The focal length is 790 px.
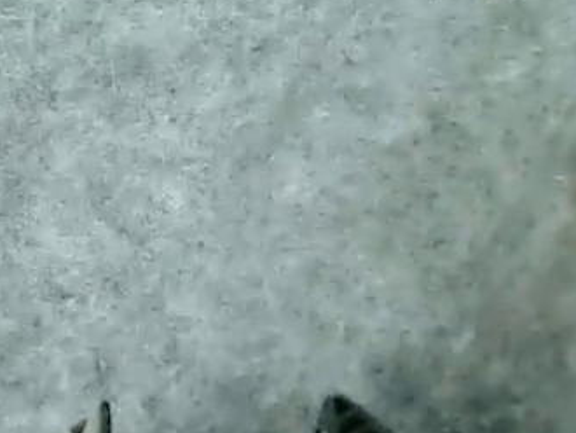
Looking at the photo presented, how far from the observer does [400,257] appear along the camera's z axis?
17.1 cm

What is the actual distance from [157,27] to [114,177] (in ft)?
0.144

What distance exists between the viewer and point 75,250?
0.170m

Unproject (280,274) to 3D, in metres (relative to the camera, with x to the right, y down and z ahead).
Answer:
(-0.002, 0.012, 0.169)

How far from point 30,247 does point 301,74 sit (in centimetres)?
7.5

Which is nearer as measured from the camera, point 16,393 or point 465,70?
point 16,393

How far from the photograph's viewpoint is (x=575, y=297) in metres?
0.168

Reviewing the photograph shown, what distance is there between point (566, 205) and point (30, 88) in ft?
0.406

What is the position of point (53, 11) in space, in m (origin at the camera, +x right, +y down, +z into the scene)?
(-0.060, -0.053, 0.203)

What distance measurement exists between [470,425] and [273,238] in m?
0.054

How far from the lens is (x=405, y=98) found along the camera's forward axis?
188mm

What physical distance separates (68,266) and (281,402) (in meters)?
0.055

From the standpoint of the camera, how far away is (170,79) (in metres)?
0.192

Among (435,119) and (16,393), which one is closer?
(16,393)

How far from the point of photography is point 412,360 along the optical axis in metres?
0.161

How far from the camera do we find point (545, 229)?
175mm

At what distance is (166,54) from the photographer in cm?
19.5

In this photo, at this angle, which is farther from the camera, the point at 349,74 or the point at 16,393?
the point at 349,74

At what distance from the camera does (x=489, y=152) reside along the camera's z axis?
18.3cm

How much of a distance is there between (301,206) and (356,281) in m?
0.021

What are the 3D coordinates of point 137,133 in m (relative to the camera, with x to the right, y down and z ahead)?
(-0.035, -0.019, 0.184)
